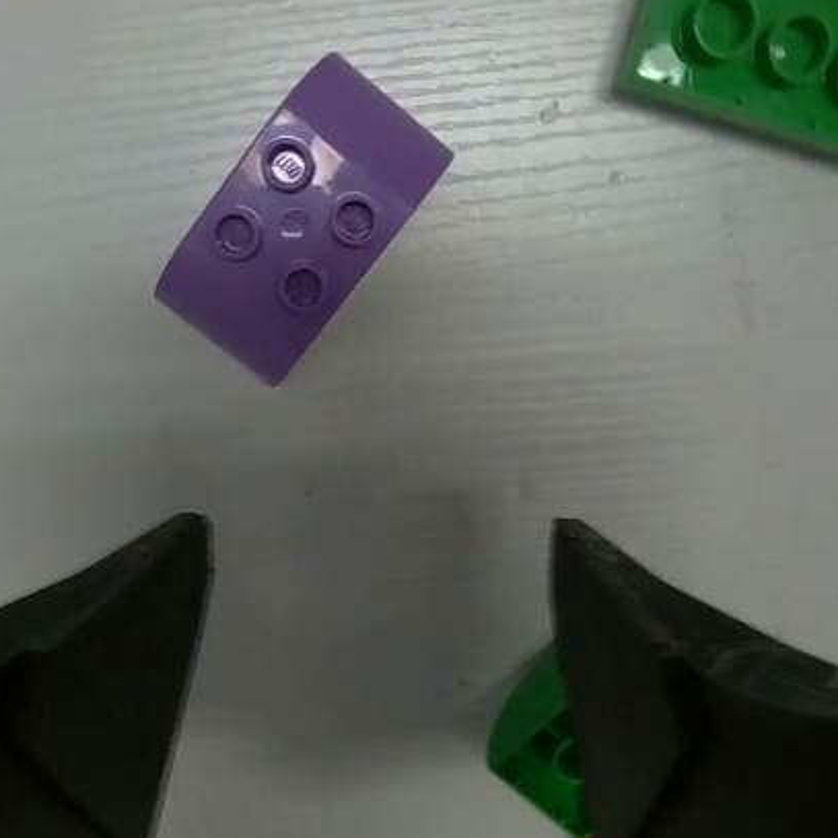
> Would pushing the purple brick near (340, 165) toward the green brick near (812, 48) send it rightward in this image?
Yes.
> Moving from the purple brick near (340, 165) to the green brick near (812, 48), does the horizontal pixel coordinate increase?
Yes.
